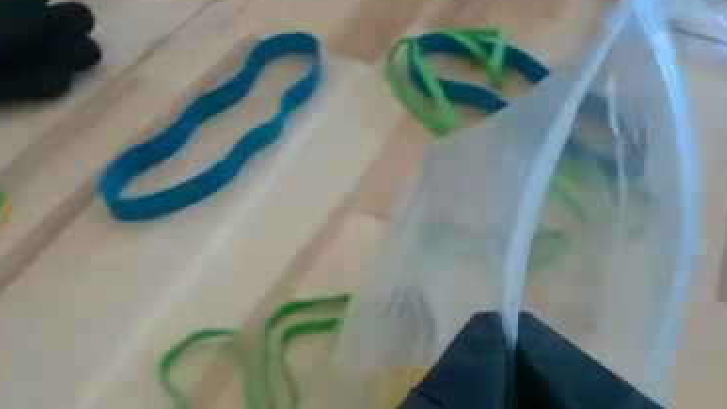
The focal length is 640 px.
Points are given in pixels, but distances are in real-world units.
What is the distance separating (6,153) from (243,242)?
0.15 metres

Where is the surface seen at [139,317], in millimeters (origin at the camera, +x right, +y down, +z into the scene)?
(-96, 49, 286)

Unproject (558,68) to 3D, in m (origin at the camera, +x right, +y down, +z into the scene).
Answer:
(0.123, -0.086, 0.395)

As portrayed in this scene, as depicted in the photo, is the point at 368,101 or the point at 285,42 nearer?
the point at 368,101

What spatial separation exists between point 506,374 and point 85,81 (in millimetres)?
376

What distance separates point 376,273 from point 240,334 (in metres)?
0.07

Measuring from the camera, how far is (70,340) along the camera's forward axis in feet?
0.92

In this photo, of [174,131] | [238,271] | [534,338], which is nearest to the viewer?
[534,338]

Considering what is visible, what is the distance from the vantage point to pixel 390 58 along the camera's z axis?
395 mm

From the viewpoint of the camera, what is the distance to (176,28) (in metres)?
0.43

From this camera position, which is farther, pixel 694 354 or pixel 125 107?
pixel 125 107

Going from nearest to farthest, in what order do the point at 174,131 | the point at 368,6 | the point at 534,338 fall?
1. the point at 534,338
2. the point at 174,131
3. the point at 368,6

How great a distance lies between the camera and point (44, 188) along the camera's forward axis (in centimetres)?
33.9

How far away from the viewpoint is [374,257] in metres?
0.30

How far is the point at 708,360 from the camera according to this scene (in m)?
0.26

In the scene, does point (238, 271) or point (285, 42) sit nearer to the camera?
point (238, 271)

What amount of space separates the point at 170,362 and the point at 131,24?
0.26 metres

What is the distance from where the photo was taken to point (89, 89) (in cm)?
39.2

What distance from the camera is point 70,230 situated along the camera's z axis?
0.32 meters

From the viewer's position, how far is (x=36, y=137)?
0.37 m

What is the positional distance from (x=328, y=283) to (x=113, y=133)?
15.9 cm

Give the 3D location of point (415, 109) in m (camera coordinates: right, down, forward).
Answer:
(0.031, -0.054, 0.369)
